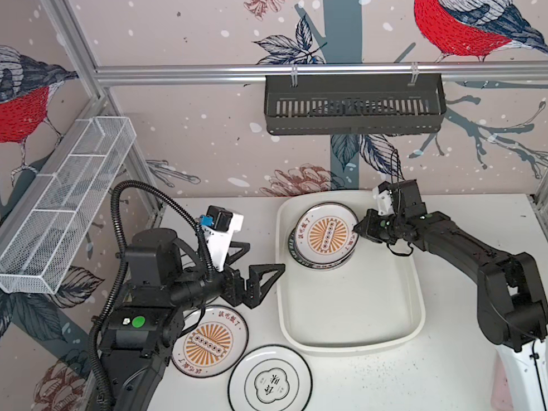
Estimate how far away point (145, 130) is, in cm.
107.4
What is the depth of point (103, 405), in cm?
43.7
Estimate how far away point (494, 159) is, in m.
1.17
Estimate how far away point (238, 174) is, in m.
1.21
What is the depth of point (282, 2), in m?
0.86
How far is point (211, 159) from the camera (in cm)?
116.2
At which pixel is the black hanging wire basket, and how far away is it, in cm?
(414, 102), 96.1 cm
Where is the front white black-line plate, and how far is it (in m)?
(270, 386), 0.871 m
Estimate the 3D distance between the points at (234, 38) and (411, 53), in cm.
40.8
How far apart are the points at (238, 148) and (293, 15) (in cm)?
39.1
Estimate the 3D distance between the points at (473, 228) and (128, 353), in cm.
97.2
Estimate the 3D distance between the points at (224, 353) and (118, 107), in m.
0.67
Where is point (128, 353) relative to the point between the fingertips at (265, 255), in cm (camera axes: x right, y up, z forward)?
-12.6, -10.4, -22.7
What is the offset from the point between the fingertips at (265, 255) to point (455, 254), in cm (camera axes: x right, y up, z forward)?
33.1, 0.1, 1.0
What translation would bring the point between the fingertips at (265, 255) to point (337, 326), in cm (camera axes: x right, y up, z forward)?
13.0, -17.9, 25.2
